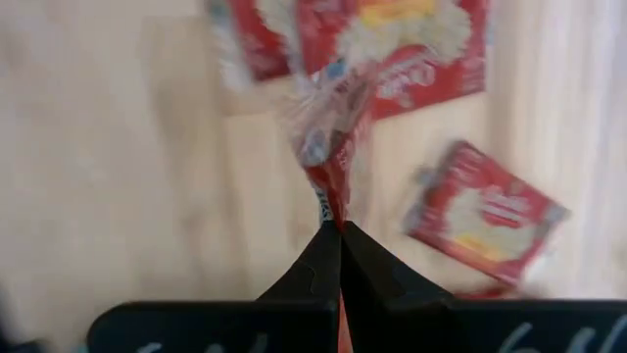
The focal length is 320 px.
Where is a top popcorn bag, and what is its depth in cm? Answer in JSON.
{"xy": [418, 35], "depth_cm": 25.8}
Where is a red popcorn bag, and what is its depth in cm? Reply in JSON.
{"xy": [480, 216], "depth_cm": 33.6}
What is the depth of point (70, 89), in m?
0.236
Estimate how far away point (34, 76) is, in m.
0.230
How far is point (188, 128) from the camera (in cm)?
25.9
